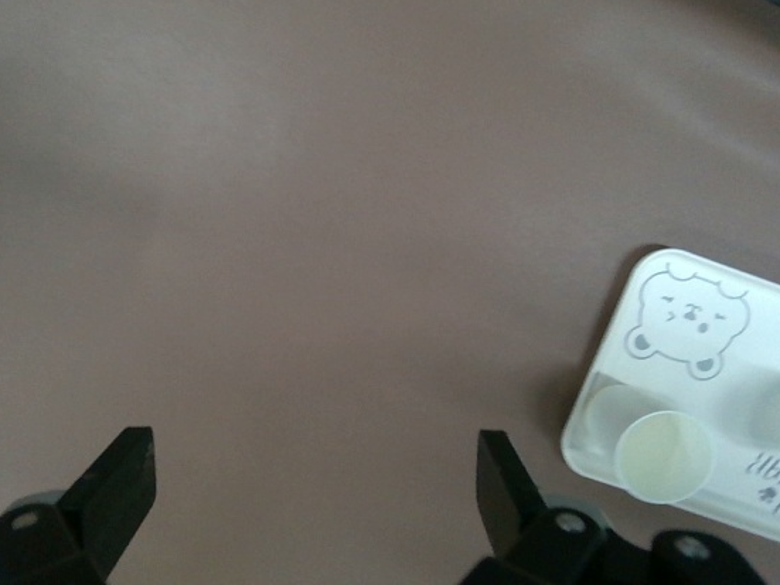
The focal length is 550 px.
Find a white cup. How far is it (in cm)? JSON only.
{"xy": [661, 449], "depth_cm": 43.4}
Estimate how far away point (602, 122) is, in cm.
47.0
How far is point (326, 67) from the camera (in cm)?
46.7
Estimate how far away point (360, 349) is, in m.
0.497
